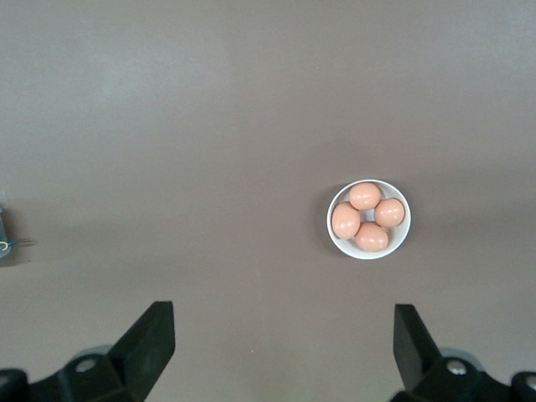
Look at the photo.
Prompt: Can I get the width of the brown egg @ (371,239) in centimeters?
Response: 4.5 cm

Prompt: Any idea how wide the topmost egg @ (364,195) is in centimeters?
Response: 4.2 cm

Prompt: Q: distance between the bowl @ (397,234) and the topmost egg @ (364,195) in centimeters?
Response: 8.0 cm

